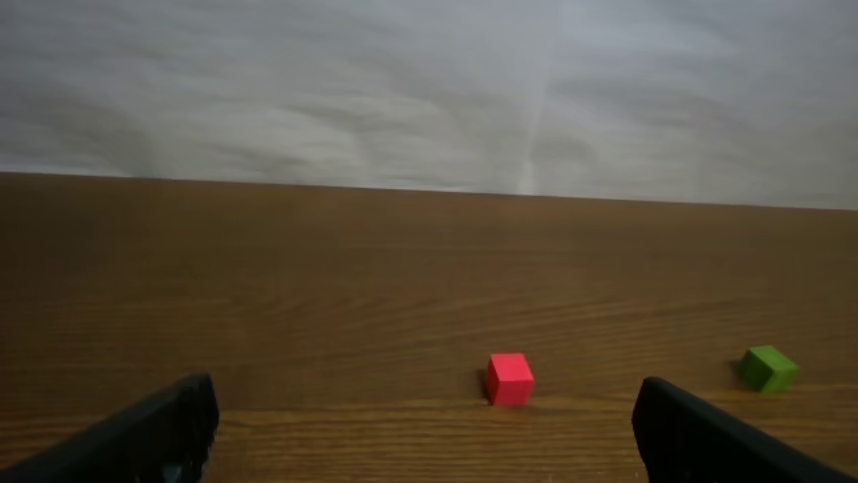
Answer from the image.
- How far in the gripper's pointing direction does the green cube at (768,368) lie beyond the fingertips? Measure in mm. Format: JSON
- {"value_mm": 215}
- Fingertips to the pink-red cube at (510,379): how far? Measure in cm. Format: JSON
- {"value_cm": 23.3}
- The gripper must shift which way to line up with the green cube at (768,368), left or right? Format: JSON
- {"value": "right"}
